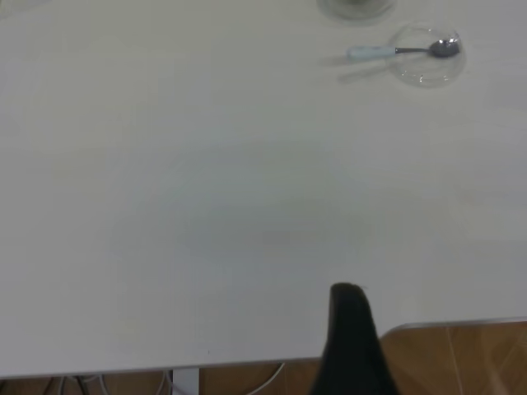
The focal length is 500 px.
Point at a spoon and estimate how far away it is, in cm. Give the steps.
Pixel: (443, 48)
Edges: (348, 56), (458, 47)
Apparent size = √((458 − 348)² + (56 − 47)²) = 110 px
True size ≈ 12.7 cm
Distance = focal length × true size / apparent size = 500 × 12.7 / 110 = 57.7 cm
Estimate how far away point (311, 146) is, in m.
0.538
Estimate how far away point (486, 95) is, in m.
0.559
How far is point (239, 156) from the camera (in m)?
0.536
